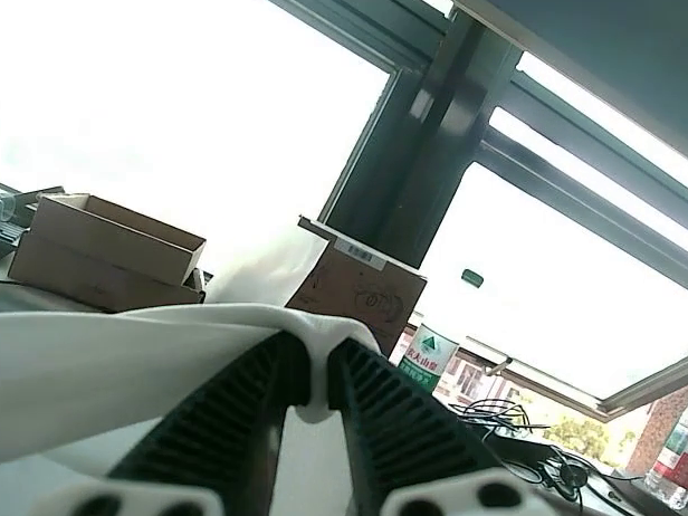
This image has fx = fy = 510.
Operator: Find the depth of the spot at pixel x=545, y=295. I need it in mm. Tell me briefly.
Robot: I'd say 1050mm.
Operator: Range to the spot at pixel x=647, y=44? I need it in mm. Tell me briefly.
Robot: Around 588mm.
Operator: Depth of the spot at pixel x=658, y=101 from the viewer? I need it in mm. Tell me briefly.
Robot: It's roughly 618mm from the lens.
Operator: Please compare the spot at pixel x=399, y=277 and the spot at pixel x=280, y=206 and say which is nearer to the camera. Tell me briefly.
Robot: The spot at pixel x=399, y=277, I think.
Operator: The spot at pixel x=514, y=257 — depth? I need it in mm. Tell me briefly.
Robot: 1010mm or so.
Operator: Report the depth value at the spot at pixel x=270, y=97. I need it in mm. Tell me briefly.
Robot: The depth is 831mm.
